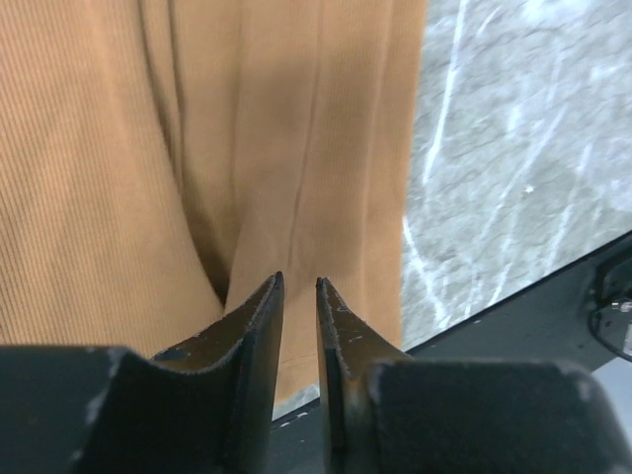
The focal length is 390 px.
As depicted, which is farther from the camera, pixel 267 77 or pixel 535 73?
pixel 535 73

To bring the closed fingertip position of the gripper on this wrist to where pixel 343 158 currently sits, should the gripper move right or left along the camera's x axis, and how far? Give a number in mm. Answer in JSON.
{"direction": "right", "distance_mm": 19}

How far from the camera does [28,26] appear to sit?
4.85 inches

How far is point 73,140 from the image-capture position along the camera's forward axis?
13.8 centimetres

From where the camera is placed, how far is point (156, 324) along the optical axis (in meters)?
0.172

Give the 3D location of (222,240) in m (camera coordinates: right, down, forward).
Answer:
(-0.040, 0.000, 0.170)

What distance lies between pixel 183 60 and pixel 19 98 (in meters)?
0.056

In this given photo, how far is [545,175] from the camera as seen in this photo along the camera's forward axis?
9.58 inches

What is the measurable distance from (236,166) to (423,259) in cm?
12.1

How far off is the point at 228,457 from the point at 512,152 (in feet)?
0.733

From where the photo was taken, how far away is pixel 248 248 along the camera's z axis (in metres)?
0.170

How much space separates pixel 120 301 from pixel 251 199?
70mm

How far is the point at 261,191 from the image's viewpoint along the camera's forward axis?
169 mm

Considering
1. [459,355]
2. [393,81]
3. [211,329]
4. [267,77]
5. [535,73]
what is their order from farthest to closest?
[459,355]
[535,73]
[393,81]
[267,77]
[211,329]

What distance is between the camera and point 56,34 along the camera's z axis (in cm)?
12.7

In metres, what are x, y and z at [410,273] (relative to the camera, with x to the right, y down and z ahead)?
(0.055, 0.019, 0.224)

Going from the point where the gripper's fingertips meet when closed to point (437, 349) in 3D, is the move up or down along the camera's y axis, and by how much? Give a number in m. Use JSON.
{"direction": "down", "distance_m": 0.054}

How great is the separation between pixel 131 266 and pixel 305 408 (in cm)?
13.0

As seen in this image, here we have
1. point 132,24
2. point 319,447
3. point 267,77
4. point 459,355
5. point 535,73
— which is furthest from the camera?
point 459,355

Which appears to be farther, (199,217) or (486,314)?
(486,314)

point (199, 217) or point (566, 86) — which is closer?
point (199, 217)

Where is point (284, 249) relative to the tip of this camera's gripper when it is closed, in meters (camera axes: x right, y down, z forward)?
(-0.008, -0.013, 0.030)

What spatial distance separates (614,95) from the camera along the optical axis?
9.64 inches

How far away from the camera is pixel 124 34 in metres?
0.133

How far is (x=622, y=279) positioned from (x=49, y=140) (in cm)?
38.2

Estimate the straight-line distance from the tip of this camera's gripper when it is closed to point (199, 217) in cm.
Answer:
5.3

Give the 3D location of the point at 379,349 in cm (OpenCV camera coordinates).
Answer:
(1.4, 2.3, 8.1)
